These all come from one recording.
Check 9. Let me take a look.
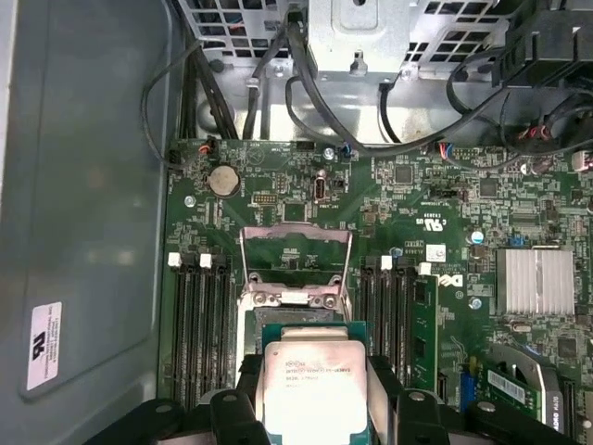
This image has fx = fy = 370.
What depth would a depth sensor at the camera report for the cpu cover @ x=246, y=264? 24.8 cm.
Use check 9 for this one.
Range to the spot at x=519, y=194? 24.9 cm.
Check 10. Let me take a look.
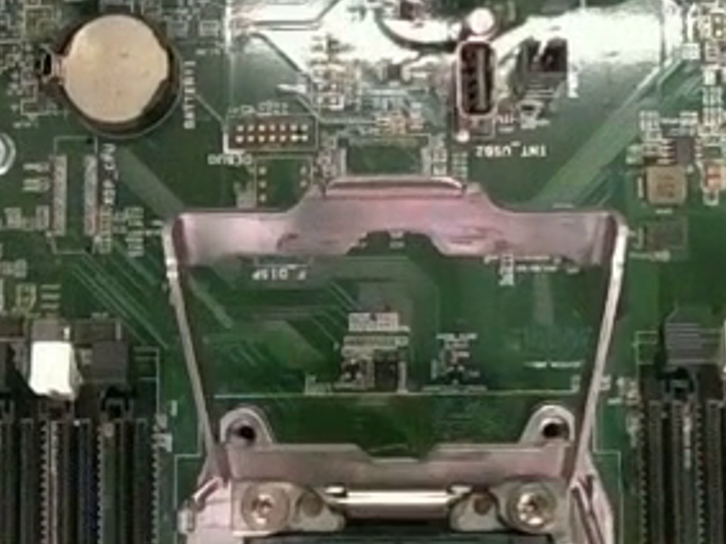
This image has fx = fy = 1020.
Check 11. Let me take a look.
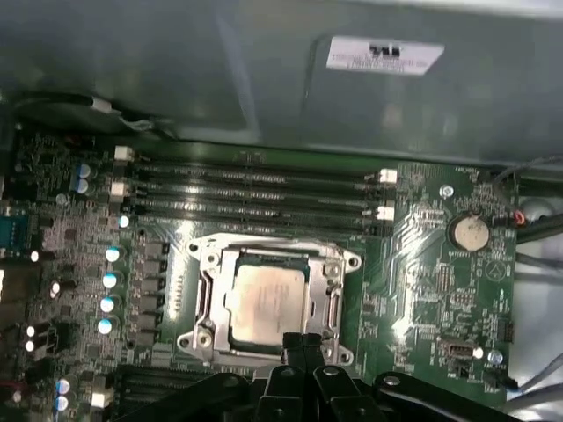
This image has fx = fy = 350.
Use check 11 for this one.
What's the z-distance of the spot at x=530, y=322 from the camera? 21.6 cm.
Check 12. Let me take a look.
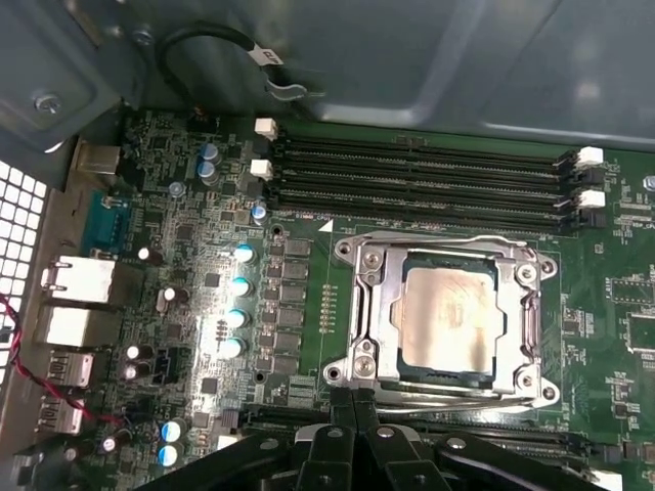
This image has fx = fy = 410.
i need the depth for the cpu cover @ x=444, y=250 18.3 cm.
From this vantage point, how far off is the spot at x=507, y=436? 17.0 cm.
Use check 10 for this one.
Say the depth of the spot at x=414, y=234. 18.6 cm.
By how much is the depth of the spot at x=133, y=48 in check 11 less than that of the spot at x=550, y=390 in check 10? 7.1 cm.
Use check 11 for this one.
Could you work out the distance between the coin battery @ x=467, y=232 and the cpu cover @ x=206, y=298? 15.5 cm.
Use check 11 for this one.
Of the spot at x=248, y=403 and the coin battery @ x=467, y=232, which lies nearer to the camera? The spot at x=248, y=403.
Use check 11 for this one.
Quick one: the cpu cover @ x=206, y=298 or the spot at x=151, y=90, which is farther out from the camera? The cpu cover @ x=206, y=298.
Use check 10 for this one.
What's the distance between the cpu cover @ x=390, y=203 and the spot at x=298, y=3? 4.1 cm.
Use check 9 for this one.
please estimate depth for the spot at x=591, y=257 24.5 cm.
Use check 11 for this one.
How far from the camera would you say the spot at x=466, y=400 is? 9.7 cm.
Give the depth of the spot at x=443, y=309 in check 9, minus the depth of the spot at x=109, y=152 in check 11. 3.6 cm.
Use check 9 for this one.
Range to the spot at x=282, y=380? 15.3 cm.
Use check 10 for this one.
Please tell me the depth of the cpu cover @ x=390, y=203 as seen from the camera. 18.6 cm.
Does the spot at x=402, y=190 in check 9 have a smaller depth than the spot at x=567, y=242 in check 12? No.
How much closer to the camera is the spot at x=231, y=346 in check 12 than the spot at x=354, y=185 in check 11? 3.3 cm.
